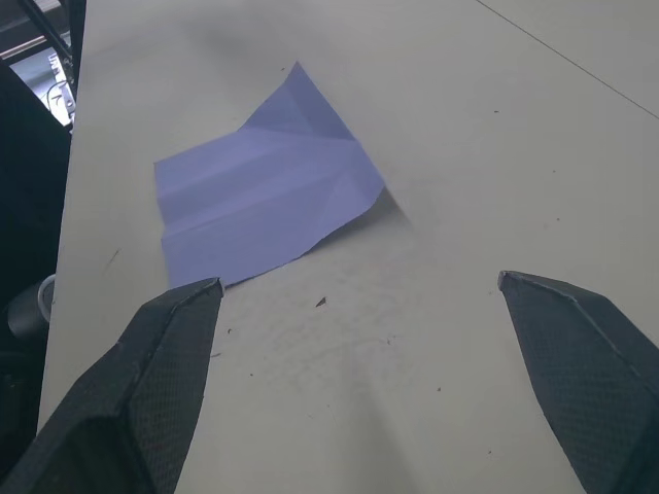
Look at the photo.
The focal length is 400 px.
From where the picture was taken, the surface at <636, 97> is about 8.9 in away.
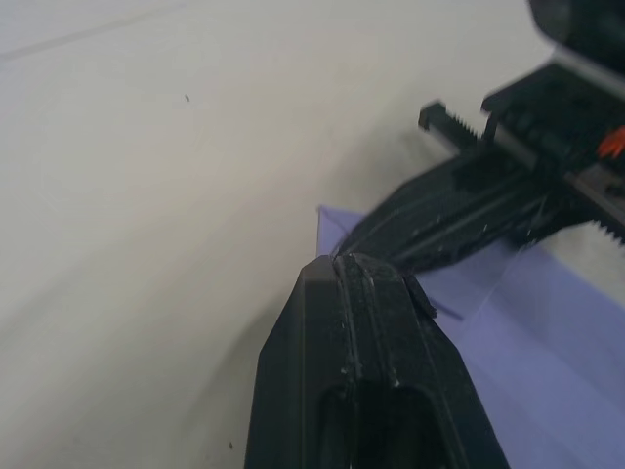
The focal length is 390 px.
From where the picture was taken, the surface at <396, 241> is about 4.5 in away.
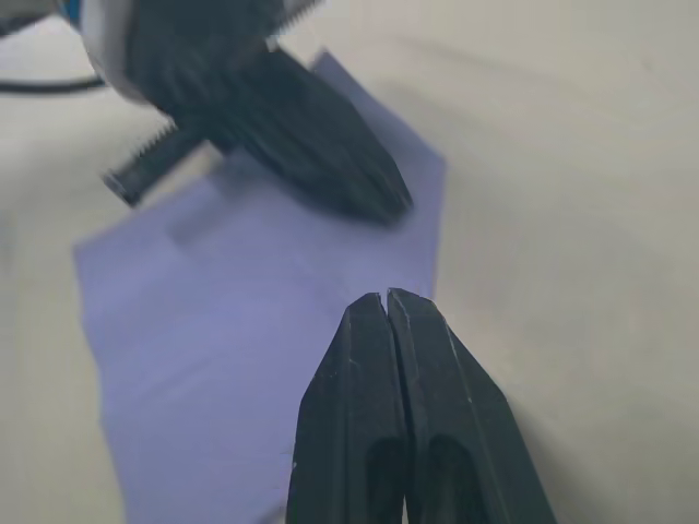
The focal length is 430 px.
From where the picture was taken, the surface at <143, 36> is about 4.9 in away.
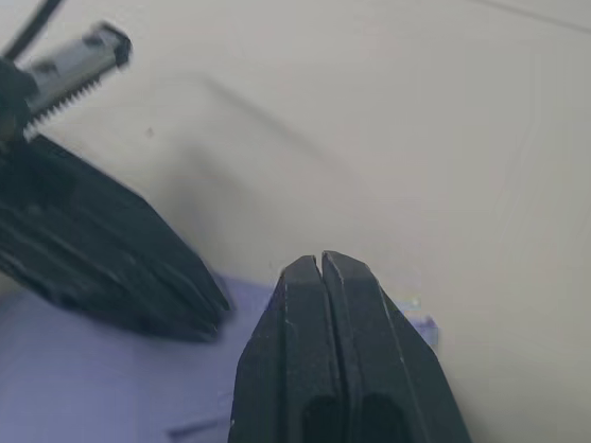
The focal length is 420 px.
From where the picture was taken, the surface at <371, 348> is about 2.5 in away.
